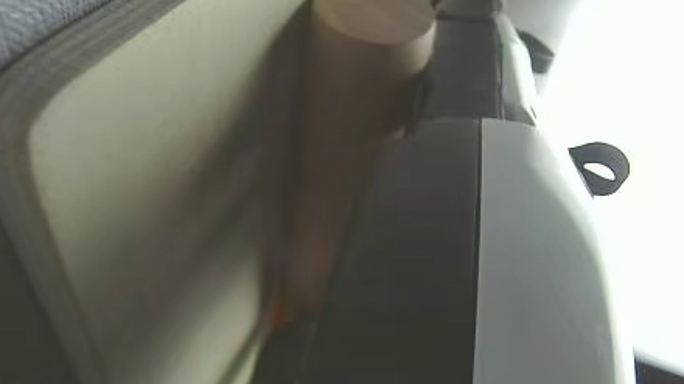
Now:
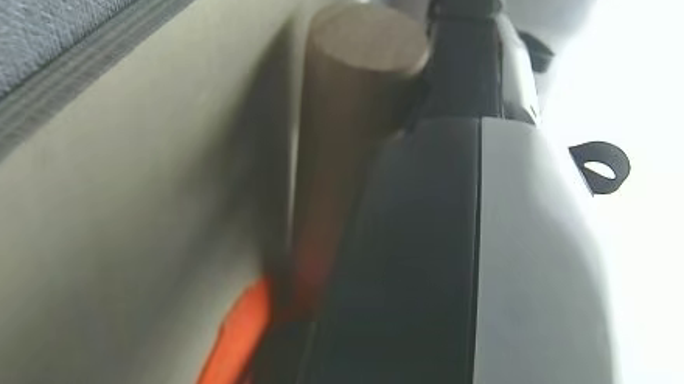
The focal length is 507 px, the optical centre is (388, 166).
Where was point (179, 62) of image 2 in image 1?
out of view
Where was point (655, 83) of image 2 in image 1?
[648, 36]
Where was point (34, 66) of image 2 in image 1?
out of view
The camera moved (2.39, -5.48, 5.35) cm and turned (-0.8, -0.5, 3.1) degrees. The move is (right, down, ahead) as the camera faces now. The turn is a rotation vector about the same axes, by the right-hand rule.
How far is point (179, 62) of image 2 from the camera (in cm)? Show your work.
Same point in image 1: out of view, so can't triangulate
Estimated depth ≈ 7.3 cm
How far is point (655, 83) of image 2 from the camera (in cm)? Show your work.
Same point in image 1: (648, 36)
Lens distortion: small
Without the rotation = (648, 36) rotated by (0.8, 0.5, -3.1) degrees = (647, 14)
Shift in y = 14 − 83 = -69 px
Pixels from centre = 14 − 166 = -152 px
Depth = (focal length × move down − pixels from centre × move ahead) ÷ shift = (507 × (-5.48) − (-152) × 5.35) ÷ (-69) = (-2778.36 − (-813.2)) ÷ (-69) = -1965.16 ÷ (-69) = 28.5 cm
